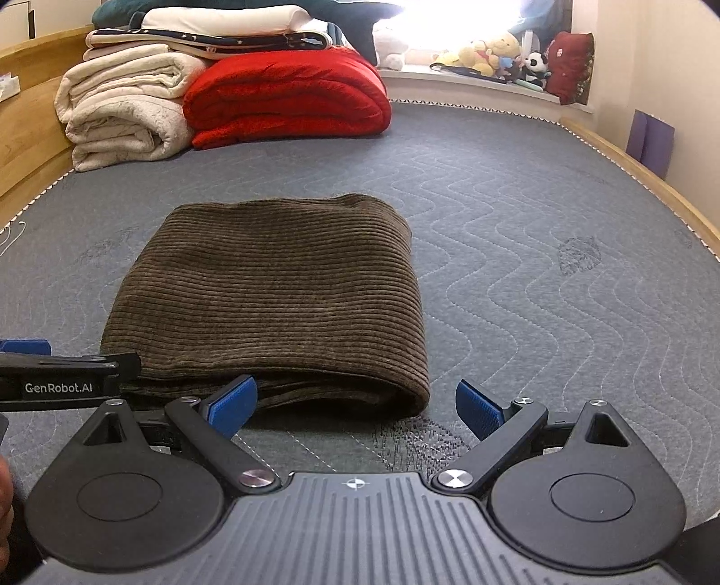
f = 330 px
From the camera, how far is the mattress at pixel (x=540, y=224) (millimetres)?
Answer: 527
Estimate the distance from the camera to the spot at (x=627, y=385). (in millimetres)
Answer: 284
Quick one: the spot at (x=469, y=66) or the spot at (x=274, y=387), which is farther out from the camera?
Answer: spot at (x=469, y=66)
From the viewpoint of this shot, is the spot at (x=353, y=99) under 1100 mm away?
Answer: yes
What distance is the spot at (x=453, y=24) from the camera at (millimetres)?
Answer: 1054
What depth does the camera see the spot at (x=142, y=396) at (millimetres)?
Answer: 243
